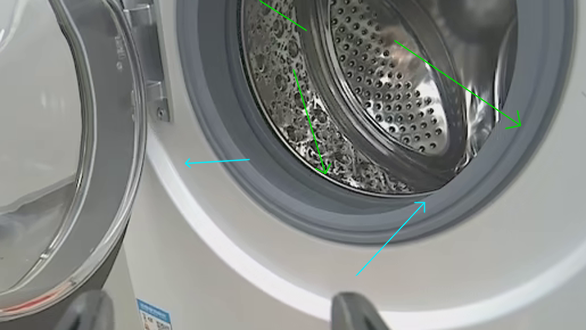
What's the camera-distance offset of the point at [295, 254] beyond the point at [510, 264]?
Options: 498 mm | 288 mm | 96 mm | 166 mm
96 mm
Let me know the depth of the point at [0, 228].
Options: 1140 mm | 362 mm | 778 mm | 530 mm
362 mm
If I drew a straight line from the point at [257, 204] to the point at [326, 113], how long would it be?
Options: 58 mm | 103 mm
103 mm
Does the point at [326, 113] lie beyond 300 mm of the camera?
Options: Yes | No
Yes
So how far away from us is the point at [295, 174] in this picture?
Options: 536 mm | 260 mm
536 mm
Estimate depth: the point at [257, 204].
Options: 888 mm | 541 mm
541 mm
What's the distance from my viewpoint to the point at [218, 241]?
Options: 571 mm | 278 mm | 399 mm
571 mm
